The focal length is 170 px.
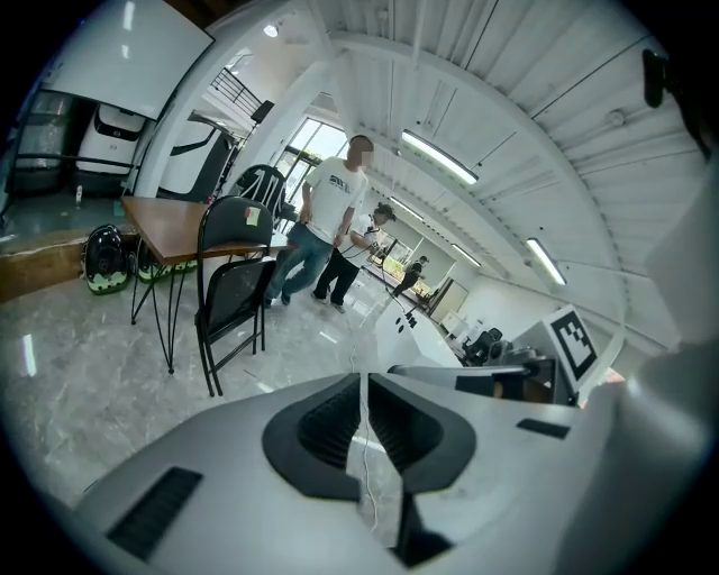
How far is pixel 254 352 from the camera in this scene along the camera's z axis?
104.7 centimetres

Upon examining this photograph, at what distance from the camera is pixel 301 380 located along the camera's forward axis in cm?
112.4

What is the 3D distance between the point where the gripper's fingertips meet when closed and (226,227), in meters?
0.73

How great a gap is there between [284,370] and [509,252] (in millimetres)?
4903

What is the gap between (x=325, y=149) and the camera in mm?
5965

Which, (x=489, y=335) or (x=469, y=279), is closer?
(x=489, y=335)

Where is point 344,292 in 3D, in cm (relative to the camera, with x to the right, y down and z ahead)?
(-26.9, 5.1, 249.4)

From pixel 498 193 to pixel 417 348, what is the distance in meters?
2.72

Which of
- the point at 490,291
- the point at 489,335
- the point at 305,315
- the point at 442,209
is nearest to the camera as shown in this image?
the point at 305,315

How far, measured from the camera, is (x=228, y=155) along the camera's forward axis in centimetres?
133.7

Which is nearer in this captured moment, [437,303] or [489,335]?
[489,335]

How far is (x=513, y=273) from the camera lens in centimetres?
402.6

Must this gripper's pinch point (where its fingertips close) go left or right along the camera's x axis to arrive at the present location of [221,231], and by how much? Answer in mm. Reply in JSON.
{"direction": "left", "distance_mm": 532}

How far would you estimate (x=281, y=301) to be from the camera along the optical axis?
1.80 metres

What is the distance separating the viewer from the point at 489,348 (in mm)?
3017

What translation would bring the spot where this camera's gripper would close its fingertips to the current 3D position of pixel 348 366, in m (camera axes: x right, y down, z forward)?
(-0.140, 0.696, 1.439)

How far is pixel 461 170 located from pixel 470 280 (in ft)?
13.28

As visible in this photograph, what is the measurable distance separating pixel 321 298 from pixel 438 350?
1678 millimetres

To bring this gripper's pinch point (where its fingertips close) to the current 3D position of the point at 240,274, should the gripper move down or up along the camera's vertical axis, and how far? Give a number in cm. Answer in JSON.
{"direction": "up", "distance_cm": 11.5}

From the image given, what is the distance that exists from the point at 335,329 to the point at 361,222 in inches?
52.78

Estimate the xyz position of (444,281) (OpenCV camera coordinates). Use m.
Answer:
(2.570, -0.247, 5.035)

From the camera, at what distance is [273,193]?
927 millimetres

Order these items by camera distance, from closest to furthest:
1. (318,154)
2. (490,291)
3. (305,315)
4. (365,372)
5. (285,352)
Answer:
1. (285,352)
2. (365,372)
3. (305,315)
4. (490,291)
5. (318,154)

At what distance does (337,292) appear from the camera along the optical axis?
8.112 ft

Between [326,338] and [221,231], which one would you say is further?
[326,338]

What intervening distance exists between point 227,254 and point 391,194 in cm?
513.4

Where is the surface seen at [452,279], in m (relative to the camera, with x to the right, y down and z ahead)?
(2.790, -0.315, 4.927)
